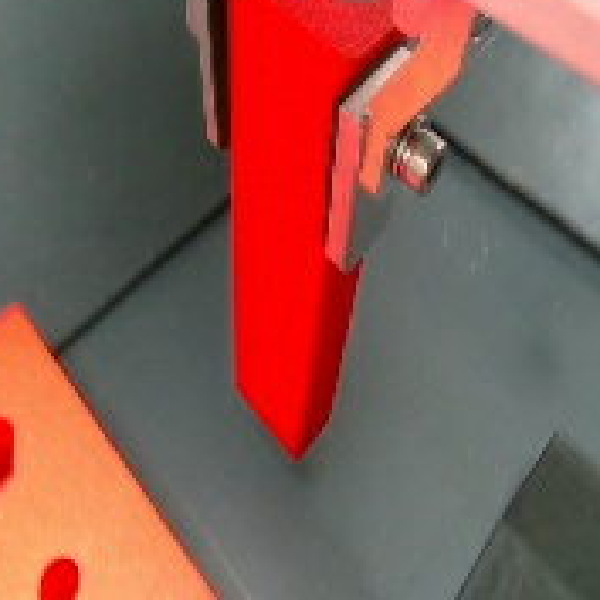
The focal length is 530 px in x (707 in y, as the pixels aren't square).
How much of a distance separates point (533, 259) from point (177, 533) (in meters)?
0.240

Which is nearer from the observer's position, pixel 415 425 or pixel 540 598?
pixel 540 598

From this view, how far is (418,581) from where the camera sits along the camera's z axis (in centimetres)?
24.7

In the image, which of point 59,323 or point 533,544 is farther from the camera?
point 59,323

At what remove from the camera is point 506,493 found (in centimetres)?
26.7

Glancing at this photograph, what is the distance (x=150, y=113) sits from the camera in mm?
301

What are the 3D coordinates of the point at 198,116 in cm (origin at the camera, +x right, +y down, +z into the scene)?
(-6.3, -8.4, 31.9)

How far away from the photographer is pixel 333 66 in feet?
0.364

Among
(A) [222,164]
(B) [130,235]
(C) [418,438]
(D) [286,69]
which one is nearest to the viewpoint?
(D) [286,69]

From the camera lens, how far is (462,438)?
0.278 m

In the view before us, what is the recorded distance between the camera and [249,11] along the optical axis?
121 millimetres

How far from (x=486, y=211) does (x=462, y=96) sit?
0.063 m

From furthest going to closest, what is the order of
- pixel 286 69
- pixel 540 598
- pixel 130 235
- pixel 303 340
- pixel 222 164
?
pixel 222 164, pixel 130 235, pixel 540 598, pixel 303 340, pixel 286 69

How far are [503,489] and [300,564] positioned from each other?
0.104 m

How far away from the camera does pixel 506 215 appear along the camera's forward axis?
347 mm

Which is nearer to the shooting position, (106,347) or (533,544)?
(533,544)

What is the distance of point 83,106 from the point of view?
0.279 meters

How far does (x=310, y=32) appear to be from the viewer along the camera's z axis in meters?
0.111

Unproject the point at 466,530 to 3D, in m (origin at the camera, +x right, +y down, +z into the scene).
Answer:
(0.078, 0.082, 0.258)

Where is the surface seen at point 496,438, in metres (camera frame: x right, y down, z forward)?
(0.100, 0.053, 0.279)

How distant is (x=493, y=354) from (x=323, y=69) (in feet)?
0.728

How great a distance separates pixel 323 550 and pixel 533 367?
0.459ft

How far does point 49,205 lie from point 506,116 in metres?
0.283
